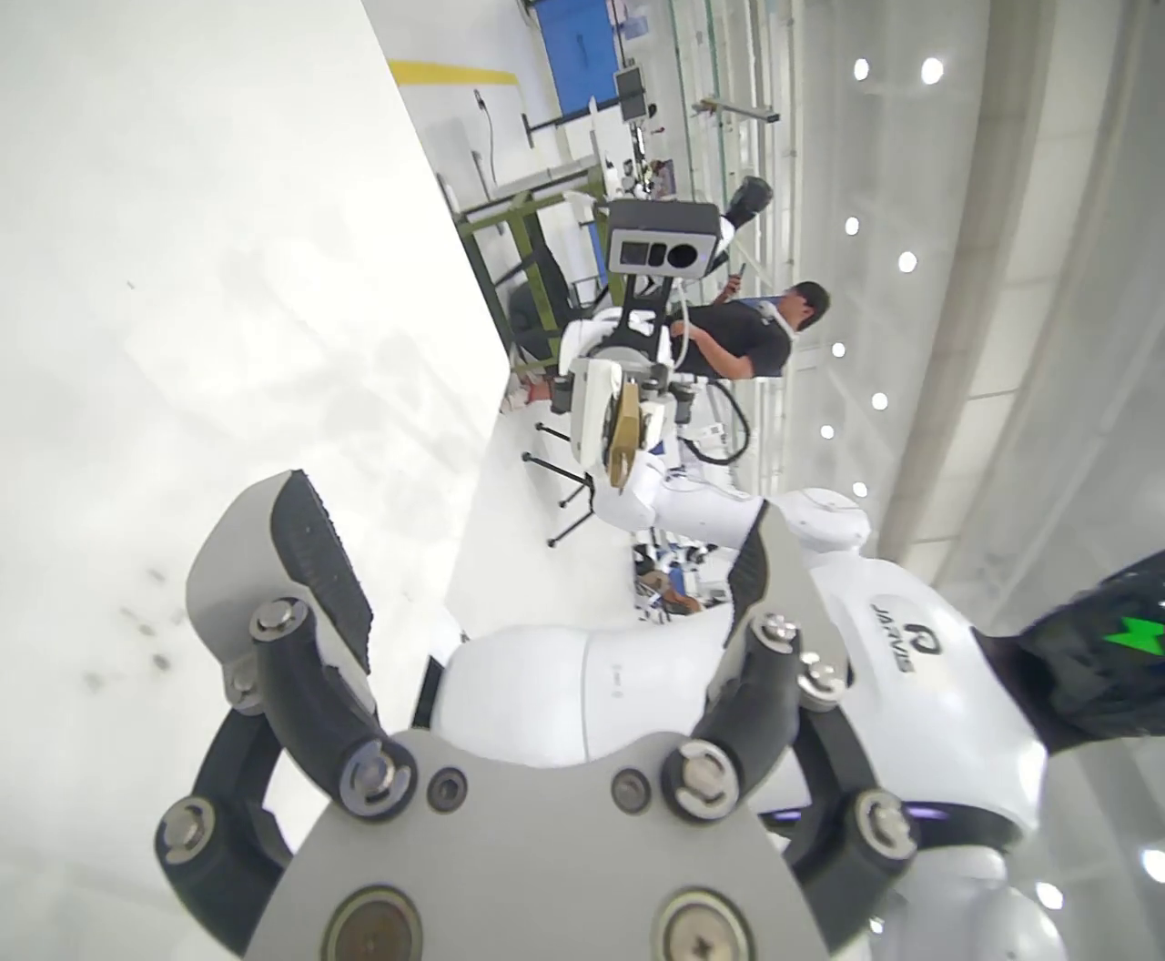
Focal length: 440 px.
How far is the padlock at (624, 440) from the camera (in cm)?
22.0
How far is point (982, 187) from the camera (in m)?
3.318
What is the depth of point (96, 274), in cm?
21.0
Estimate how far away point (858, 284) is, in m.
4.787
